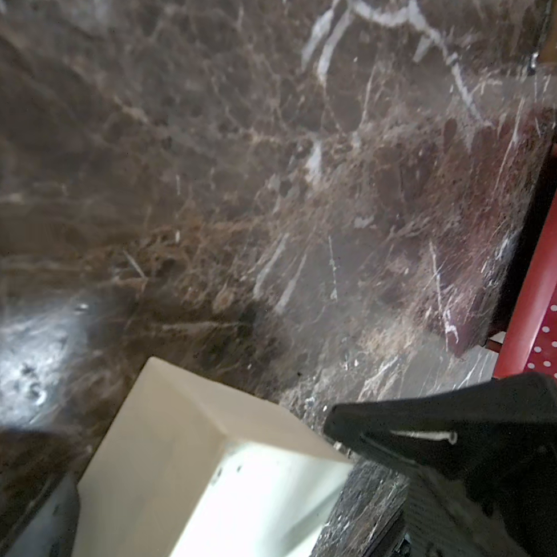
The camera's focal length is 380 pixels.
Are the gripper fingertips closer than 0.008 metres to the drawer at pixel (x=170, y=442)?
=> no
